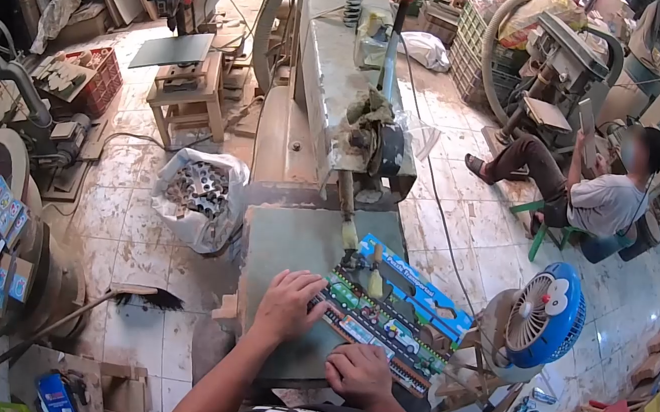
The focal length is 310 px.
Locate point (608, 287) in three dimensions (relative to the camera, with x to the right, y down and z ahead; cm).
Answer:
(187.8, 58.8, 139.5)

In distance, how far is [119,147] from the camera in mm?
1518

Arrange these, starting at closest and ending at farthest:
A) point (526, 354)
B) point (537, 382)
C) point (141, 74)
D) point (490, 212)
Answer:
point (526, 354) < point (537, 382) < point (490, 212) < point (141, 74)

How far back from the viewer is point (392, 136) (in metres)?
0.27

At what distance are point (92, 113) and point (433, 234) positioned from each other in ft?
7.32

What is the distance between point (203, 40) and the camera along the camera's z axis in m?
1.18

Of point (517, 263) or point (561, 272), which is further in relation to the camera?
point (517, 263)

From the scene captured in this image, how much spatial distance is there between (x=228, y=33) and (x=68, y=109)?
1125mm

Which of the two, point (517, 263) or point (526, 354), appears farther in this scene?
point (517, 263)

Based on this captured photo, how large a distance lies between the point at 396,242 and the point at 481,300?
0.97m

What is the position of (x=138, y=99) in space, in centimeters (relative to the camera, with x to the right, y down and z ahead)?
(-128.4, -68.8, 167.4)

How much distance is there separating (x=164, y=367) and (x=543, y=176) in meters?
1.98

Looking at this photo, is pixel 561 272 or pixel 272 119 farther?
pixel 272 119

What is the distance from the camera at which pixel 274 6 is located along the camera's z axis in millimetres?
1076

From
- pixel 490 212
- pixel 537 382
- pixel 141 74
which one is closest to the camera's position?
pixel 537 382

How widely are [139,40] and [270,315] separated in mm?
2767

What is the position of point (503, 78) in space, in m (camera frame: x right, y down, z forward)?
(1.337, -0.977, 1.967)

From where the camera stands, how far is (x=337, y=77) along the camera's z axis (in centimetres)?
38.6

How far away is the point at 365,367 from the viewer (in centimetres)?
47.8

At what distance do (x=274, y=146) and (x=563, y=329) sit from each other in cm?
92.5

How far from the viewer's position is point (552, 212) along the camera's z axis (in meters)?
1.26

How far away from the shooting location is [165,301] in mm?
1137

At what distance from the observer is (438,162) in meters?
1.73
